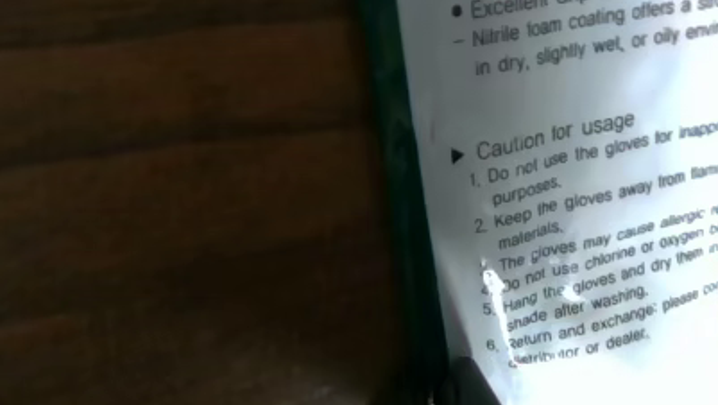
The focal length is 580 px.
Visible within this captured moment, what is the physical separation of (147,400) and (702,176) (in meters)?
0.090

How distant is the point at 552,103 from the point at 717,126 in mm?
28

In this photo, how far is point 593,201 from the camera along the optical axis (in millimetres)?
83

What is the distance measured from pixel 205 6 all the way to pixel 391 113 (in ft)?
0.088

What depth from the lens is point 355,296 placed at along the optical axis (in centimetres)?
9.0

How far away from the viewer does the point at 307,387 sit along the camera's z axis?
0.093m

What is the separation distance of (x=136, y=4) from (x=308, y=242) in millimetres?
38

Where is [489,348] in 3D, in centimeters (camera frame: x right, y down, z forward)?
(2.0, 2.3, 8.9)

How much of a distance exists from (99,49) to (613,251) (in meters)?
0.076

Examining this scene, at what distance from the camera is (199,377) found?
0.089m

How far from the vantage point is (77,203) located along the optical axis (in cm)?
7.9

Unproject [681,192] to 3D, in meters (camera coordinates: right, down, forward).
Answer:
(0.050, -0.001, 0.085)

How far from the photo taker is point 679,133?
82 millimetres

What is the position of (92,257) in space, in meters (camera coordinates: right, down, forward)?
(-0.035, 0.007, 0.081)

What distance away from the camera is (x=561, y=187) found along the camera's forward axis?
0.269 ft

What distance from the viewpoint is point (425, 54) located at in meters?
0.075

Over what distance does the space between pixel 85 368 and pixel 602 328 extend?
0.251 feet

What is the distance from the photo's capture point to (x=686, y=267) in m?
0.089
